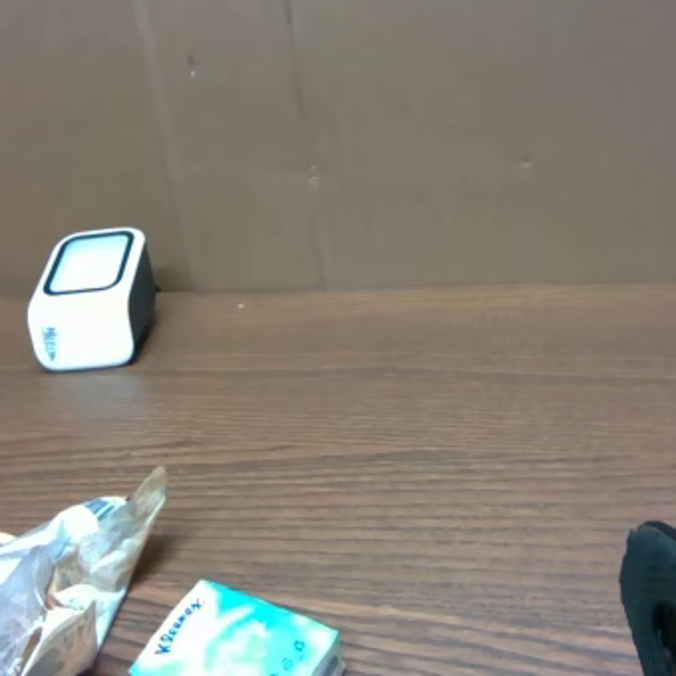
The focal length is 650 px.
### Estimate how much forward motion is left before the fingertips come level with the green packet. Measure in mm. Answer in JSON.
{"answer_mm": 114}

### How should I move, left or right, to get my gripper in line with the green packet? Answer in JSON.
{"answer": "left"}

